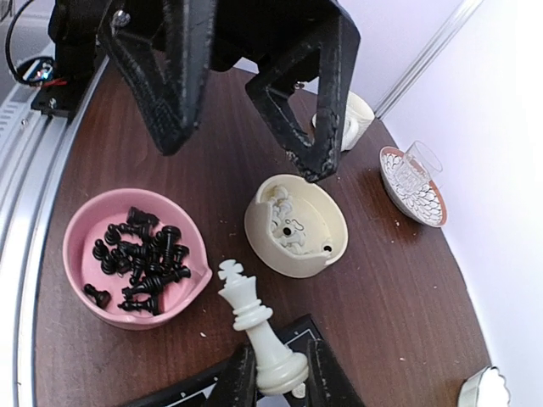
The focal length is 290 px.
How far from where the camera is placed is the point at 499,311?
1.467ft

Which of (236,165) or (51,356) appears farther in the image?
(236,165)

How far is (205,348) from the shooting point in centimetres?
23.5

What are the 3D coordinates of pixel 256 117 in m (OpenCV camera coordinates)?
(-0.033, -0.145, 0.483)

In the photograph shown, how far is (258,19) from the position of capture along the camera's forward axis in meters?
0.115

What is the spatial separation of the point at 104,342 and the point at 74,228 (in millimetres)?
101

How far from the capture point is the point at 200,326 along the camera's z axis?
24.5cm

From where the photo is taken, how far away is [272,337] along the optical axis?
8.4 cm

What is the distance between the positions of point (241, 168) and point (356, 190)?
0.719ft

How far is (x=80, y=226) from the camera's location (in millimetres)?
213

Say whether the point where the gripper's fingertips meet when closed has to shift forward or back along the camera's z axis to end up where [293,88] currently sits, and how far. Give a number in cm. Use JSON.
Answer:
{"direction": "forward", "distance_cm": 5.1}

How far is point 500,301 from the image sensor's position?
45.0cm

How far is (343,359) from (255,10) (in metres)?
0.333

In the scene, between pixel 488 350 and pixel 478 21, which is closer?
pixel 488 350

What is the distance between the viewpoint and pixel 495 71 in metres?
0.497

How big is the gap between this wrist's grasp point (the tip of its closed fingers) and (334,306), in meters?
0.257

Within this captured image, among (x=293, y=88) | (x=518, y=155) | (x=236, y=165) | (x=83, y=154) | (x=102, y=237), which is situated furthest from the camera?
(x=518, y=155)

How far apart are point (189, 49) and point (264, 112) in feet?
0.258

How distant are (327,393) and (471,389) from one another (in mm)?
449

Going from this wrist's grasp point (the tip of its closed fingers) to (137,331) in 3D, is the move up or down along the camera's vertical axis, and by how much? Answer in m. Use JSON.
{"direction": "down", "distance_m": 0.059}

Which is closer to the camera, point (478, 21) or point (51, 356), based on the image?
point (51, 356)

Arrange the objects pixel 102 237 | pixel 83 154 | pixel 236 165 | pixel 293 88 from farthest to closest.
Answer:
pixel 236 165 → pixel 83 154 → pixel 102 237 → pixel 293 88

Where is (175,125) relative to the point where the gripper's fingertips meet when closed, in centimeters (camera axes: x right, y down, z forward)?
(-2.6, -7.3, -2.7)

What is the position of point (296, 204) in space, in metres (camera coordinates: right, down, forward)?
(0.028, 0.005, 0.387)

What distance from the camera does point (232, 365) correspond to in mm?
74

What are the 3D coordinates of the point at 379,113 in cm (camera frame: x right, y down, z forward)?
(31.7, -26.9, 81.4)

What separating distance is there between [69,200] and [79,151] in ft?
0.231
